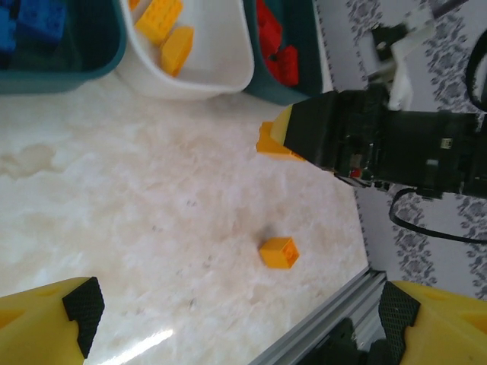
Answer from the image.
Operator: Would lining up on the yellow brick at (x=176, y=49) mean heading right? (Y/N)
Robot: N.
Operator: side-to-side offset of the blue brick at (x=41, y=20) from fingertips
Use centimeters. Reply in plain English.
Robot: The horizontal offset in the image from the tool tip to the blue brick at (x=41, y=20) is 16.6 centimeters to the left.
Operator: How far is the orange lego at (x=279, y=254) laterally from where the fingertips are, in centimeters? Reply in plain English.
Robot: The TCP must translate sideways to align with the orange lego at (x=279, y=254), by 5.1 centimeters to the right.
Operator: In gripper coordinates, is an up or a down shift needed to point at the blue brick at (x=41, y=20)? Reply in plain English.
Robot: For pointing at the blue brick at (x=41, y=20), the required vertical shift in the gripper's own frame is up.
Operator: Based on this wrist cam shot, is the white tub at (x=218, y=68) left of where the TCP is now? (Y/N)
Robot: Y.
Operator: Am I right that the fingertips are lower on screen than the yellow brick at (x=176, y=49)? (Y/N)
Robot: Y.
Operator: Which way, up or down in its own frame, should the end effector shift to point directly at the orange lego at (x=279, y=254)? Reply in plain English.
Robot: To aim directly at the orange lego at (x=279, y=254), the end effector must shift, in its own frame, down.
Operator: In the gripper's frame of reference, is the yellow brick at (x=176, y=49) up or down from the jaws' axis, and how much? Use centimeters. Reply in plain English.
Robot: In the gripper frame, the vertical correction needed to align with the yellow brick at (x=176, y=49) is 6.3 centimeters up.
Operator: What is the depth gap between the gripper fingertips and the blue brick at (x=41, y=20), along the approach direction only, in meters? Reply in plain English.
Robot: The forward offset of the blue brick at (x=41, y=20) from the gripper's fingertips along the gripper's axis is 0.209 meters.
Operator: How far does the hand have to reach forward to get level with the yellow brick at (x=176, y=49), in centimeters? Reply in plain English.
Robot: The axial distance from the jaws to the yellow brick at (x=176, y=49) is 28.6 centimeters.
